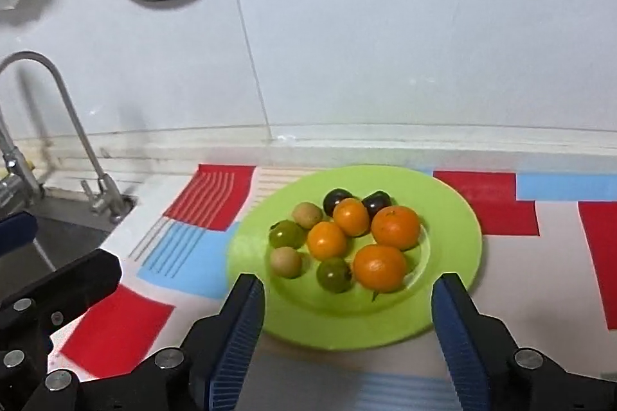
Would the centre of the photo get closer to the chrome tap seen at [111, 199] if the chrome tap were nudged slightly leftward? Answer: no
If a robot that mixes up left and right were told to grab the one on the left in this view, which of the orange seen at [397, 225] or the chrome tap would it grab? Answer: the orange
